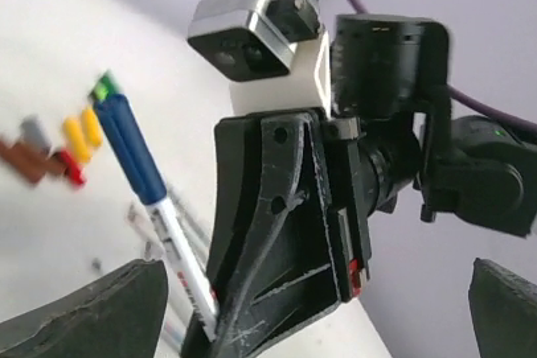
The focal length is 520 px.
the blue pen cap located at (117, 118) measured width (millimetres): 12
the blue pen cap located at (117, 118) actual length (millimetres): 41
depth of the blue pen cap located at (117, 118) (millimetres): 179
